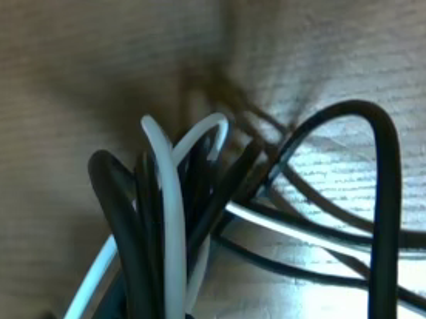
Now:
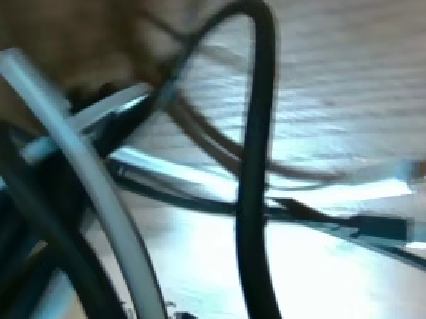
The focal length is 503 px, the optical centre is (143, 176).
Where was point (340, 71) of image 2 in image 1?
out of view
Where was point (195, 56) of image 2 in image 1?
[298, 145]
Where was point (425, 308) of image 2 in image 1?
out of view
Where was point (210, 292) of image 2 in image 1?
out of view
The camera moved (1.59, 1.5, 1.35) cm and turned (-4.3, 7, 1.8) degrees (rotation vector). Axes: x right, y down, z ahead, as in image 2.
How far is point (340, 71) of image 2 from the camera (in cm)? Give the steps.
Same point in image 1: out of view, so can't triangulate
Estimated depth: about 17.0 cm
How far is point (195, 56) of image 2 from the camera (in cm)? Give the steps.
Same point in image 1: (298, 145)
Lens distortion: small
Without the rotation = (298, 145) rotated by (4.3, -7, -1.8) degrees = (232, 104)
Parallax in y = 104 - 56 = 48 px
Pixels from centre = 104 - 176 = -72 px
Depth = (focal length * move down - pixels from centre * move ahead) / parallax = (503 * 1.5 - (-72) * 1.35) / 48 = (754.5 - (-97.2)) / 48 = 851.7 / 48 = 17.7 cm
